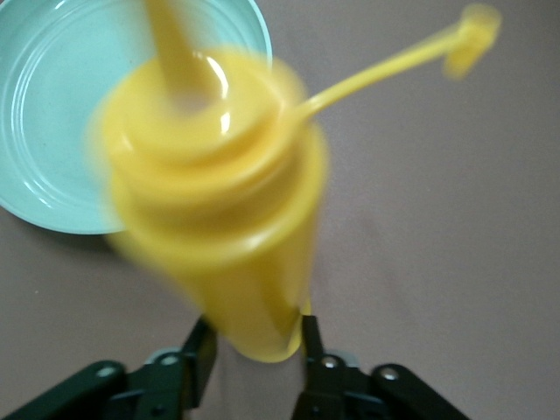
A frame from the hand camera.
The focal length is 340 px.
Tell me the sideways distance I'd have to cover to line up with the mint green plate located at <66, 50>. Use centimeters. I'd say 14.0 cm left.
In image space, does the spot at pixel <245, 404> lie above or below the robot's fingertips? In the shot, the spot at pixel <245, 404> is below the robot's fingertips.
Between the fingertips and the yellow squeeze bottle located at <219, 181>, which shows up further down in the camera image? In the camera image, the fingertips appear further down.
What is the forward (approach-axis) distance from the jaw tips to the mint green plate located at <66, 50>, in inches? Roughly 3.7 in.
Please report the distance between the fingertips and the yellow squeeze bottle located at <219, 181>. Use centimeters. It's 11.7 cm.
